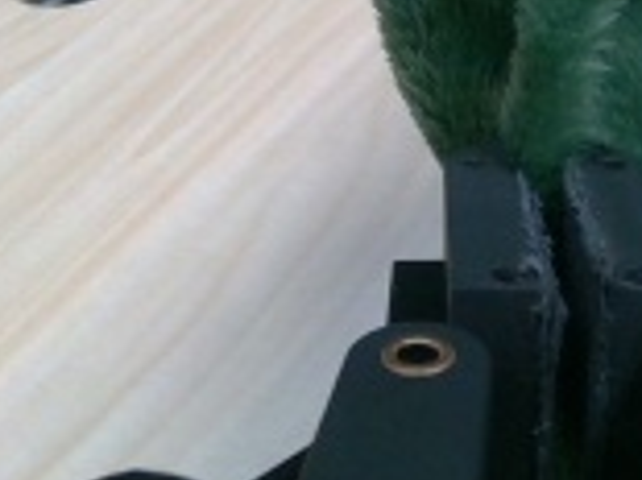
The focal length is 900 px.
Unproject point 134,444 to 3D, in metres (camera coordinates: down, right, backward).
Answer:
(0.050, -0.045, -0.238)

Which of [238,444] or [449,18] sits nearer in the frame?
[449,18]

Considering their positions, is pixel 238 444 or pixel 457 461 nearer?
pixel 457 461

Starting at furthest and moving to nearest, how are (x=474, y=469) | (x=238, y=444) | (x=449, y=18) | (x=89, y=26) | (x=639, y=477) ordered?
(x=89, y=26)
(x=238, y=444)
(x=449, y=18)
(x=639, y=477)
(x=474, y=469)

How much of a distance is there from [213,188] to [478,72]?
0.542ft

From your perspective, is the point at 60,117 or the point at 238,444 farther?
the point at 60,117

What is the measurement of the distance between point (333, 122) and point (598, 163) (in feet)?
0.67

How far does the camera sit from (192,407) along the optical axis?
242 mm

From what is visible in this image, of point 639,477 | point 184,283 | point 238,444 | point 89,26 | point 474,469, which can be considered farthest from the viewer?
point 89,26

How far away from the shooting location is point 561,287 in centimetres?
9.2

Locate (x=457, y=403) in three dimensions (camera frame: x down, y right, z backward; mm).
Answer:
(12, 10, -67)

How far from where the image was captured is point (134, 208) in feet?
0.93

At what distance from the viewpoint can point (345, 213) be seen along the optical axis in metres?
0.27

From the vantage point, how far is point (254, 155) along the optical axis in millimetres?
292

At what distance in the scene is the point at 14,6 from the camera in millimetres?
353

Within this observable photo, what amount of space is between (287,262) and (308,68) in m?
0.08

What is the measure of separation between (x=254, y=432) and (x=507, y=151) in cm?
14.6

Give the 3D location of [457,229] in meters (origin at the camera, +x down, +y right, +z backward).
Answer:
(-0.001, 0.013, -0.087)

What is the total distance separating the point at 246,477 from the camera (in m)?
0.23

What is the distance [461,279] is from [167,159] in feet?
0.74

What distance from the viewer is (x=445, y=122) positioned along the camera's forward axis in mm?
136

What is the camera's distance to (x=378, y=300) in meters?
0.25
